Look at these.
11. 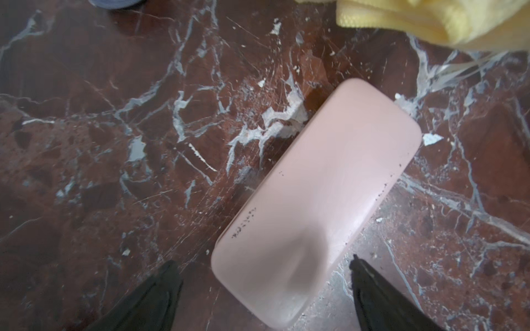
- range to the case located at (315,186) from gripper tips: 5.6 cm
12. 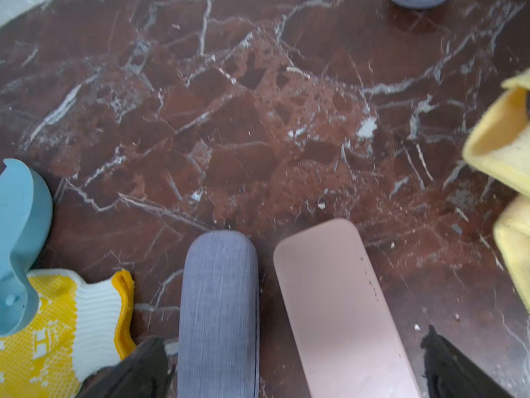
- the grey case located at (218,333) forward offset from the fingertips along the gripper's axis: 6.3 cm
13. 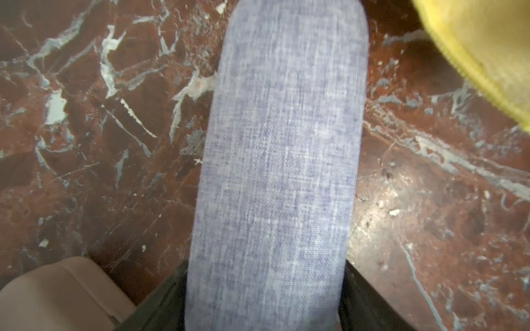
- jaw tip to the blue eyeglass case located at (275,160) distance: 6.0 cm
